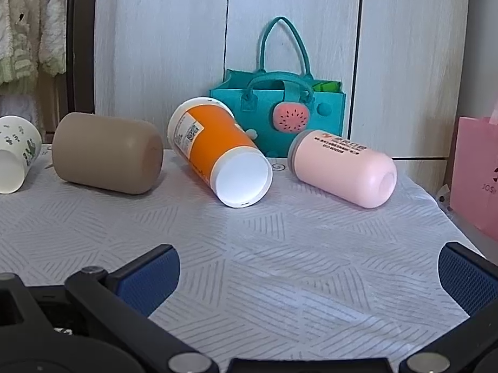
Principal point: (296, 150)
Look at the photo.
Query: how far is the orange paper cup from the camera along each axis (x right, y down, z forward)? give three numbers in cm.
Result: (-10.2, -2.5, 39.9)
